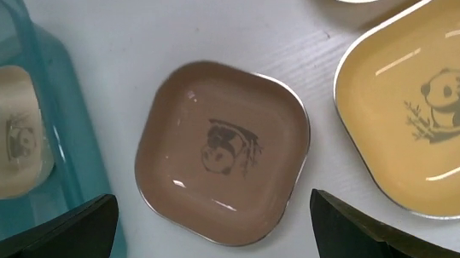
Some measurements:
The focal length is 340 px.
**To end up at the yellow plate seen at (416, 84), should the brown plate seen at (224, 145) be nudged left or right?**
right

**Is the brown plate seen at (224, 145) wider than a width of 68 millimetres? Write 1 for yes and 0 for no.**
1

**The brown plate seen at (224, 145) won't move. To reach it, does the yellow plate seen at (416, 84) go up or down in the image?**
down

